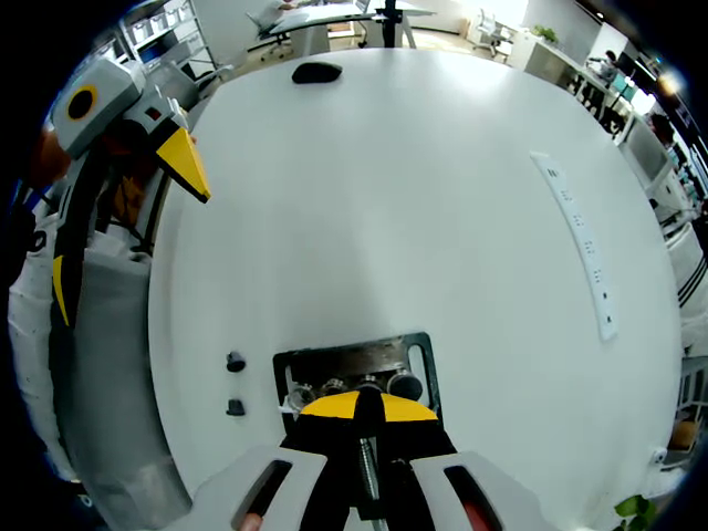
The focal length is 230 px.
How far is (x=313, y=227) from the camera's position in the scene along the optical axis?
22.4 centimetres

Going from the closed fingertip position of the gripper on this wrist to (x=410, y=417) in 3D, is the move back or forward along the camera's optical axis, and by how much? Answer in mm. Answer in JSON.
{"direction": "back", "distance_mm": 44}

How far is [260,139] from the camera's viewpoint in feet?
0.875

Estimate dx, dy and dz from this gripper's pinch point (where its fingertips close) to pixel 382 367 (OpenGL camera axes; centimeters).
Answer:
(0.7, 0.5, -2.2)

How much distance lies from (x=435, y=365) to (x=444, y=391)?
1.00 inches

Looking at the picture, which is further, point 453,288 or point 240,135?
point 240,135

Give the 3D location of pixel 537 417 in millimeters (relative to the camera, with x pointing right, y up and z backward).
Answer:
(182, -144, -167)

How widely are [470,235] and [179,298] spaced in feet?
1.076

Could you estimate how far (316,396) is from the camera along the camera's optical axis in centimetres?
13.9

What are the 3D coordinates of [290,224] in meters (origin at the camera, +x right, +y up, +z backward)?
(-0.076, 0.059, -0.226)

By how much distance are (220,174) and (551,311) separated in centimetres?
44.4

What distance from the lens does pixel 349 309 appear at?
0.665 ft

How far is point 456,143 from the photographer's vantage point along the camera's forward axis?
10.12 inches

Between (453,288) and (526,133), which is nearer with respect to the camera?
(453,288)

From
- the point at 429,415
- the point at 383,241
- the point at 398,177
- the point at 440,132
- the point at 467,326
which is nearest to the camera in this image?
the point at 429,415

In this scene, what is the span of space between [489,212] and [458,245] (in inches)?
2.45

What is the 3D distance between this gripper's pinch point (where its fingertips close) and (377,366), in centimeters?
2.3

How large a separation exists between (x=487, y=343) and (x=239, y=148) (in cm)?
39.4

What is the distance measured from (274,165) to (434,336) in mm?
264

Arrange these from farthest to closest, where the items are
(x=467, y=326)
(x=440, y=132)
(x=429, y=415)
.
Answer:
(x=440, y=132) > (x=467, y=326) > (x=429, y=415)

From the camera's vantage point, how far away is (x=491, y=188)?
9.32 inches

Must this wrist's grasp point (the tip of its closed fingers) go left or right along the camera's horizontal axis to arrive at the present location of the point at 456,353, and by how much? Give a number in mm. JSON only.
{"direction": "right", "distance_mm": 77}

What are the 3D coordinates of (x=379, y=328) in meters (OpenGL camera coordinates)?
(0.013, -0.040, -0.198)

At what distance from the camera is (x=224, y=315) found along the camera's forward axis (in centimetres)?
20.2

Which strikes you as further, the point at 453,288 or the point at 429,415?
the point at 453,288

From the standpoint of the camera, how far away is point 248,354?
192 millimetres

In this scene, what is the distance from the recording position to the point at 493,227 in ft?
0.730
